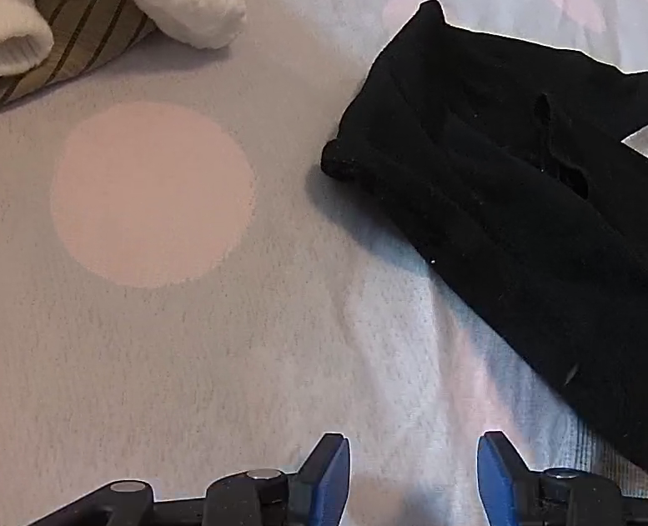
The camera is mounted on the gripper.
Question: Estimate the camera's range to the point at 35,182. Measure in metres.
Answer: ~0.18 metres

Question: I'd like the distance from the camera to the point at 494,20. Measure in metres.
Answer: ~0.33 metres

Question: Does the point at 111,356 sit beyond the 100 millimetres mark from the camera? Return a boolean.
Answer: true

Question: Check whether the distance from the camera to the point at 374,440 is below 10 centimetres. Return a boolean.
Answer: false

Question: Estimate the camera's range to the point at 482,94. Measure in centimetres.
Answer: ~27 centimetres

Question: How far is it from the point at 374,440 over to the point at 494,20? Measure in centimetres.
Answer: ~26 centimetres

